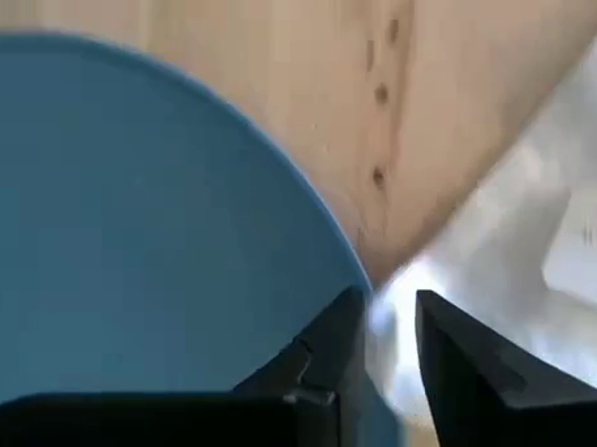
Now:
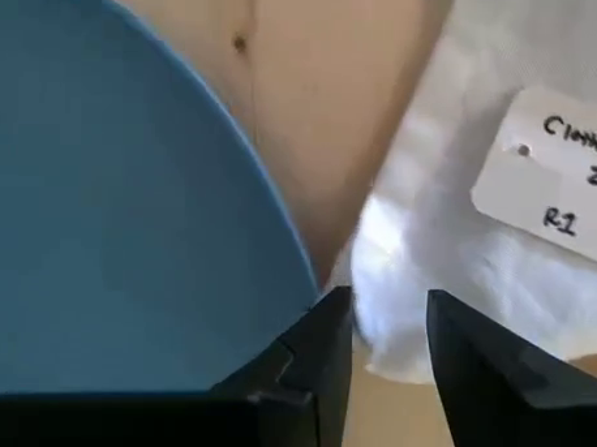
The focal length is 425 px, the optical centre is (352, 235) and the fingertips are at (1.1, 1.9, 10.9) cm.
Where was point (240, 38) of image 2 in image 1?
[379, 172]
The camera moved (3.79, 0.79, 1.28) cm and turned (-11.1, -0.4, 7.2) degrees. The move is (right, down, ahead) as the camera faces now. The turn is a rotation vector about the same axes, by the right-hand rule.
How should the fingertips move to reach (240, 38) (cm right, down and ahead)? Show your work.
Match in image 1: (379, 172)
Lens distortion: small
Corrected for the turn = (379, 172) rotated by (11.1, 0.4, -7.2) degrees = (370, 81)
Parallax in x = 370 - 240 = 130 px
Pixels from centre = 370 - 352 = 18 px
Depth = (focal length * move right - pixels from centre * move ahead) / parallax = (425 * 3.79 - 18 * 1.28) / 130 = (1610.75 - 23.04) / 130 = 1587.71 / 130 = 12.2 cm
Right of the camera = (x - centre x) * depth / focal length = (240 - 352) * 12.2 / 425 = -3.2 cm
Down from the camera = (y - centre y) * depth / focal length = (38 - 235) * 12.2 / 425 = -5.7 cm
From the fingertips = (right, down, depth) - fingertips = (-3.2, -5.7, 12.2) - (1.1, 1.9, 10.9) = (-4.3, -7.6, 1.3) cm
Would closing now pinch that exact spot? no
